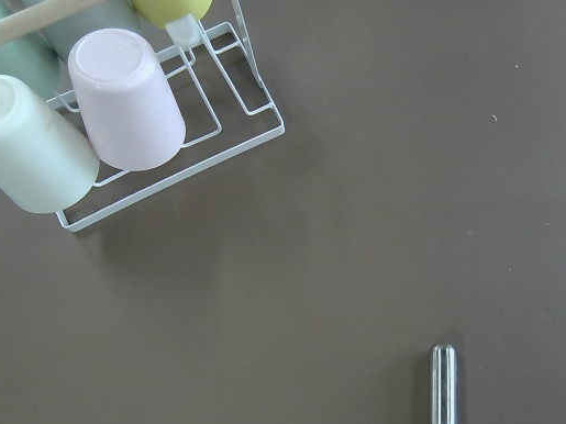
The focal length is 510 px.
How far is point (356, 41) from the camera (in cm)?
52.6
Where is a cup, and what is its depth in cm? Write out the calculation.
Location: (132, 118)
Opposite edges: (82, 116), (167, 82)
Size in the image = sqrt((167 - 82)^2 + (116 - 82)^2) = 92 px
True size ≈ 6.5 cm
Distance = focal length * true size / size in the image = 510 * 6.5 / 92 = 36.0 cm
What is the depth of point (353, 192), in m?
0.491
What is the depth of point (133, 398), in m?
0.449
